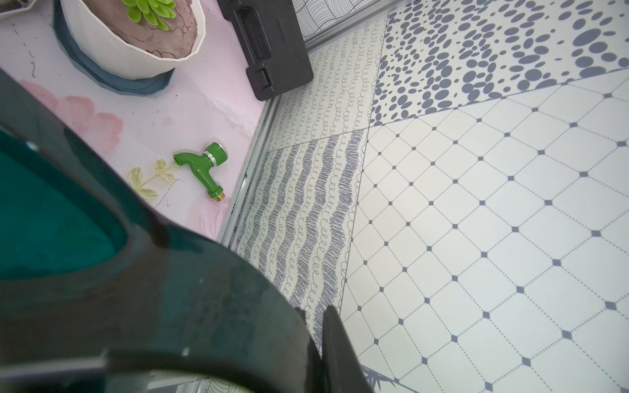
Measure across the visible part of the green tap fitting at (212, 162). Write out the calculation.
Physical size ≈ 7.0 cm
Edge pixels: (197, 178), (225, 150)
Size in the image = sqrt((225 - 197)^2 + (178 - 150)^2) = 40 px
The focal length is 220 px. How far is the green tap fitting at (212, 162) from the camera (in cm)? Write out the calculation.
Distance = focal length * physical size / size in the image = 220 * 7.0 / 40 = 38.5 cm
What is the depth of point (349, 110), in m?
0.483
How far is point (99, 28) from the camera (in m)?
0.226
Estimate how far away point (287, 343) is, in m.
0.065
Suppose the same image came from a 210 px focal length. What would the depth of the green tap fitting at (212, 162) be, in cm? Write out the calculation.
Distance = focal length * physical size / size in the image = 210 * 7.0 / 40 = 36.8 cm
